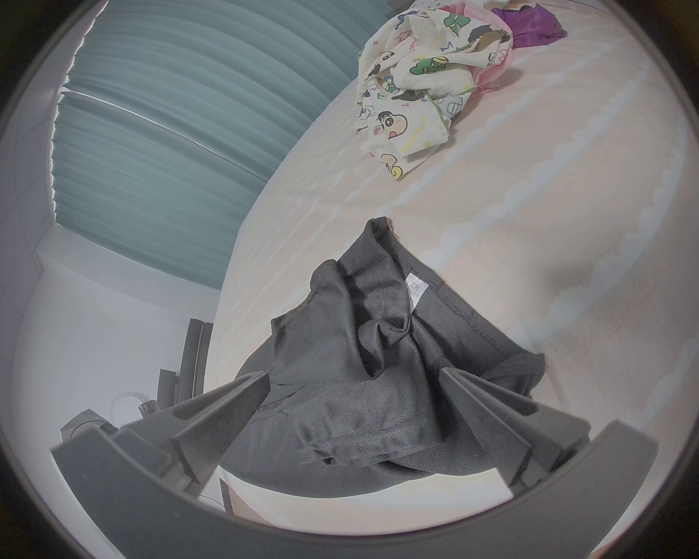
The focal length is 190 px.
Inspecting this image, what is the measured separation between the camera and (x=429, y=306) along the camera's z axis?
0.12 meters

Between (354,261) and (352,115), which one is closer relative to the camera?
(354,261)

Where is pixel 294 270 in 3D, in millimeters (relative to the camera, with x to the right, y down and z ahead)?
(-86, -15, 290)

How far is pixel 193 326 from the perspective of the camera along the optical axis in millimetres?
1703

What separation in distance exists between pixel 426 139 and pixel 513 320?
16.9cm

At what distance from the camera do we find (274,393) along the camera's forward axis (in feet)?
0.66

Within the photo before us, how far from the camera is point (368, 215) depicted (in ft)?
0.67

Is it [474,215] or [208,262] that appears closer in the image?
[474,215]

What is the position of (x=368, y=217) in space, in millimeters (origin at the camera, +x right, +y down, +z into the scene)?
(22, -68, 202)

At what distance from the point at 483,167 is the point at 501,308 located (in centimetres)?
11.4

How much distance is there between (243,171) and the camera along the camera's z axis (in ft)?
4.19

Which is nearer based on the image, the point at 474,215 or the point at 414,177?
the point at 474,215

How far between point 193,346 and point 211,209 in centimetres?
140.4

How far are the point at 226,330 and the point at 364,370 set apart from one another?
57.9 cm

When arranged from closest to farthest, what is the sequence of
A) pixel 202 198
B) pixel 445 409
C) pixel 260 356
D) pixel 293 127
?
pixel 445 409
pixel 260 356
pixel 293 127
pixel 202 198

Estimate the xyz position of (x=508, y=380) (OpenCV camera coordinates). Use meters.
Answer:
(0.078, 0.049, 0.069)

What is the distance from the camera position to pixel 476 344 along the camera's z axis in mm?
92

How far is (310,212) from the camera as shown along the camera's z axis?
32.7cm

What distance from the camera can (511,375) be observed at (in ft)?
0.23

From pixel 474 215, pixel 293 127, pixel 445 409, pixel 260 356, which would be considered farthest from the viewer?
pixel 293 127

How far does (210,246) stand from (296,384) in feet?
7.26

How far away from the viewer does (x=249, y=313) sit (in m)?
0.39

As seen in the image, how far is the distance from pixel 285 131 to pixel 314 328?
5.035ft
